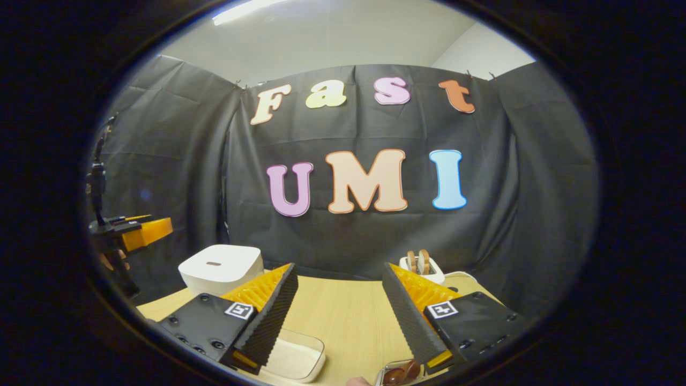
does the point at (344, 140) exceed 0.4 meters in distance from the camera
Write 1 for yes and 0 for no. 1
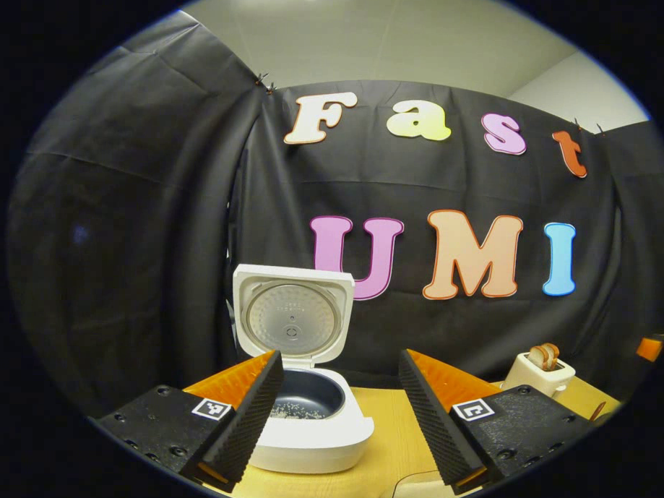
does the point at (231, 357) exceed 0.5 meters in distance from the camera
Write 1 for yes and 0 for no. 1
